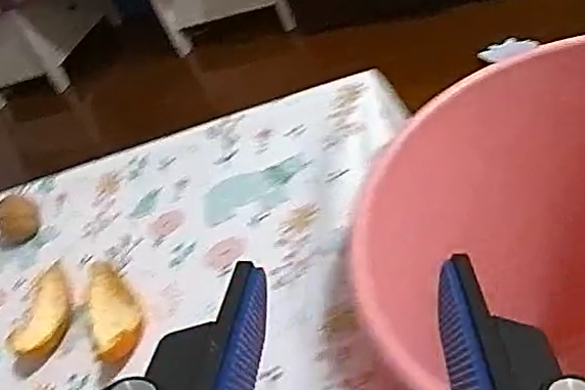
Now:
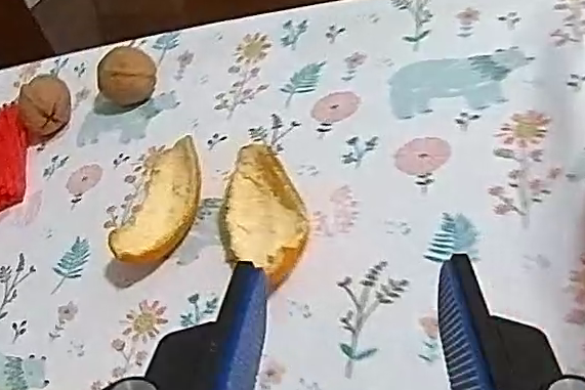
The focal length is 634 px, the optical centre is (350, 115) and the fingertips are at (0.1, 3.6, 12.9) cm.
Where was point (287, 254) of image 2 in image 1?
[128, 336]
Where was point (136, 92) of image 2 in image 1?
[25, 230]
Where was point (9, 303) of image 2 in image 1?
out of view
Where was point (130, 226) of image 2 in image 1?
[24, 331]
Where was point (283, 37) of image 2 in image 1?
[131, 171]
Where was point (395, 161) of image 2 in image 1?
[206, 259]
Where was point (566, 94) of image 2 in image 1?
[326, 188]
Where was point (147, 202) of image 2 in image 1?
[36, 312]
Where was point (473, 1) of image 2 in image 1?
[269, 121]
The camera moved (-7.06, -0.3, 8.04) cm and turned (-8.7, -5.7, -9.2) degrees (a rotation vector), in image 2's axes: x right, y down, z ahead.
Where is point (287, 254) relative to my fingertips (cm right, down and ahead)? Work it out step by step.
Match in image 1: (128, 336)
Lens distortion: too large to triangulate
Estimated depth ≈ 23.4 cm
Right of the camera = (x - centre x) × depth / focal length = (287 - 350) × 23.4 / 634 = -2.3 cm
Down from the camera = (y - centre y) × depth / focal length = (254 - 115) × 23.4 / 634 = 5.1 cm
Offset = (right, down, depth) - fingertips = (-2.3, 5.1, 23.4) - (0.1, 3.6, 12.9) = (-2.4, 1.5, 10.5) cm
Is that point where the fingertips would close? no
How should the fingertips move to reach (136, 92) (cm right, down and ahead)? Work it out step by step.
Match in image 1: (25, 230)
Lens distortion: too large to triangulate
Estimated depth ≈ 34.1 cm
Right of the camera ≈ -12.0 cm
Down from the camera ≈ -1.3 cm
Offset = (right, down, depth) - fingertips = (-12.0, -1.3, 34.1) - (0.1, 3.6, 12.9) = (-12.1, -4.9, 21.2) cm
Is that point where the fingertips would close? no
